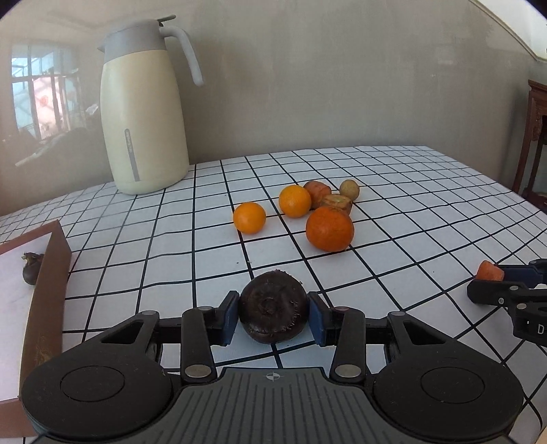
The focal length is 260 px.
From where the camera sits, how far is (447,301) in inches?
6.46

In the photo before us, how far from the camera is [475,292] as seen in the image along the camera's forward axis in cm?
15.3

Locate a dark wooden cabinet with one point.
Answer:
(532, 136)

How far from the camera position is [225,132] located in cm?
46.7

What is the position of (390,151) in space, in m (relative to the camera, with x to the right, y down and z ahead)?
(0.258, -0.186, 0.500)

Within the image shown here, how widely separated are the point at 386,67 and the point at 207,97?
0.410 metres

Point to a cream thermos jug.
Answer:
[143, 112]

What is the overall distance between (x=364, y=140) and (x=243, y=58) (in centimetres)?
32.7

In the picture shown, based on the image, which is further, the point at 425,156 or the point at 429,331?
the point at 425,156

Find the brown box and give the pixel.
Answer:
(48,273)

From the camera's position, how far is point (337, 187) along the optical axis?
34.0 cm

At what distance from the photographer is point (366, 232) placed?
249mm

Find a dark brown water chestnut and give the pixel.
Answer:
(273,307)

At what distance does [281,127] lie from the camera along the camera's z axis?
0.489 metres

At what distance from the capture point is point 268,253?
0.228 metres

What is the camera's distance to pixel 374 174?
38.5cm

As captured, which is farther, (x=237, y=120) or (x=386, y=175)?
(x=237, y=120)

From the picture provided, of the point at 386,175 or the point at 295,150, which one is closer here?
the point at 386,175

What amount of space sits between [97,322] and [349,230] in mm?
221

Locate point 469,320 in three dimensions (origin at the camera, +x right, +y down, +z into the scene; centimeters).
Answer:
(14.9, 6.4, 14.5)

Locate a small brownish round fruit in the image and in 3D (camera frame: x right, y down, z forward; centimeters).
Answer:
(349, 189), at (9.0, -5.5, 29.2)

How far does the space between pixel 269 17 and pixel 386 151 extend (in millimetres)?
373
